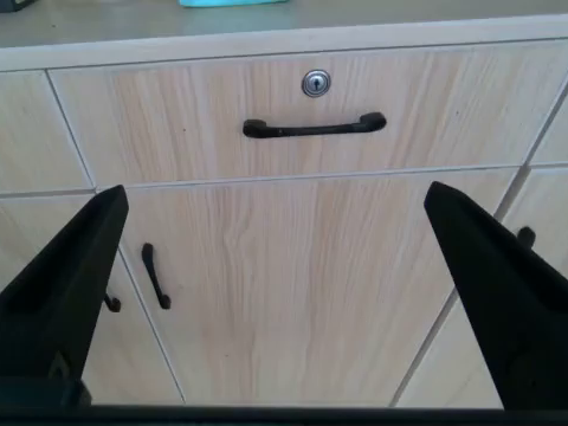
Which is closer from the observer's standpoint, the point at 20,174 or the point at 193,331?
the point at 20,174

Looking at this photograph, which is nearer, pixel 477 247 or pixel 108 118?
pixel 477 247

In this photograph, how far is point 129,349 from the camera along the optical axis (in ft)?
1.73

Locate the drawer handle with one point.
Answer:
(314, 130)

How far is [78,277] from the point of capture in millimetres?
82

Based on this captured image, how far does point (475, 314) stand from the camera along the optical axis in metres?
0.10

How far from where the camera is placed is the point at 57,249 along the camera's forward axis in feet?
0.28

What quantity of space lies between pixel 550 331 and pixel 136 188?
0.907 ft

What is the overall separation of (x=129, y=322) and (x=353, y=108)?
14.67 inches

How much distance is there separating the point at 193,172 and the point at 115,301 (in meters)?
0.22

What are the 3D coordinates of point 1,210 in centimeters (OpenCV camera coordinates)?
(-23.5, -0.2, 29.9)

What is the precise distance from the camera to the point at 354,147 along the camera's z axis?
0.967ft

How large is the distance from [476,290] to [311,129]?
0.618 feet

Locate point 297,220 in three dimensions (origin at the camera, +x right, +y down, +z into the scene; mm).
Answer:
(11, 7, 346)

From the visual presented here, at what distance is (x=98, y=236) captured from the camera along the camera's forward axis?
0.315 ft

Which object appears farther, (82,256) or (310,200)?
(310,200)

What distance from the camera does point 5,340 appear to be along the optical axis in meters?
0.06

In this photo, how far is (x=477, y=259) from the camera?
0.329 ft
